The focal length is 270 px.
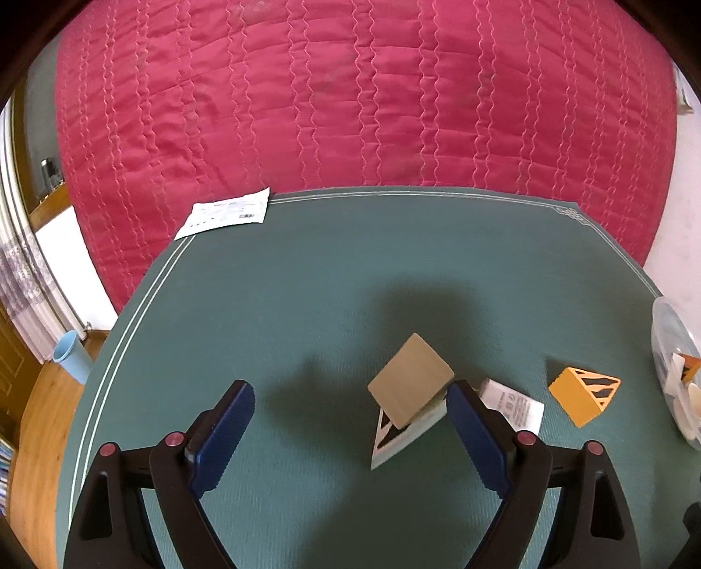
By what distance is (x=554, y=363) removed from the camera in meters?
0.170

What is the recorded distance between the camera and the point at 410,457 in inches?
5.34

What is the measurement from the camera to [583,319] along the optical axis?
7.80 inches

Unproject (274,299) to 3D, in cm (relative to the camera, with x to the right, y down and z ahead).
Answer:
(-7.0, -0.7, 23.5)

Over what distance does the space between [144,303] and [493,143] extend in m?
0.573

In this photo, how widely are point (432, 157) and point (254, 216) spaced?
0.995 feet

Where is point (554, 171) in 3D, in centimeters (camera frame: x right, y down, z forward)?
(40.6, -27.4, 38.0)

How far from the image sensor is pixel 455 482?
12.1 cm

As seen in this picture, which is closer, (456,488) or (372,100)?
(456,488)

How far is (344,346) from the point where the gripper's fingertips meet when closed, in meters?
0.066

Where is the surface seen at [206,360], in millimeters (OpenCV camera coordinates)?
(-116, 42, 189)

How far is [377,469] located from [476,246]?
25.9cm

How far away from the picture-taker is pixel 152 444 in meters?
0.134

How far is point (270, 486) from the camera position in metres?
0.124

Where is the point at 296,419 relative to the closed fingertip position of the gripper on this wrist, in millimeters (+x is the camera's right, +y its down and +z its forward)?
(-35, 35, 25)

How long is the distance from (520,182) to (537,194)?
0.053 metres

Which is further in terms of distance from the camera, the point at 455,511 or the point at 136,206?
the point at 136,206

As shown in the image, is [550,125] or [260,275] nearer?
[260,275]

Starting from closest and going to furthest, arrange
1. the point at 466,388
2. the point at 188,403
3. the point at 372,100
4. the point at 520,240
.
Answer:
the point at 466,388 → the point at 188,403 → the point at 520,240 → the point at 372,100

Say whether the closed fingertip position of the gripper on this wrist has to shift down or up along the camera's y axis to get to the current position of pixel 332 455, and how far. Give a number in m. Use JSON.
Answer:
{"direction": "down", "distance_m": 0.051}

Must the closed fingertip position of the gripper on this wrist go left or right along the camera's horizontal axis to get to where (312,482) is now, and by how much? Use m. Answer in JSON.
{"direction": "left", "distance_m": 0.022}

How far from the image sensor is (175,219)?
0.430 meters

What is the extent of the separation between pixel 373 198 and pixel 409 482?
0.366m

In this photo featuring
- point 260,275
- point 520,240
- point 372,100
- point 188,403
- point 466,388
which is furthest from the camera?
point 372,100

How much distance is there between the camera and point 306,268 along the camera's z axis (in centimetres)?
26.5

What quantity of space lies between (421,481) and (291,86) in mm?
495

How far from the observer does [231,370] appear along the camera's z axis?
0.598 ft
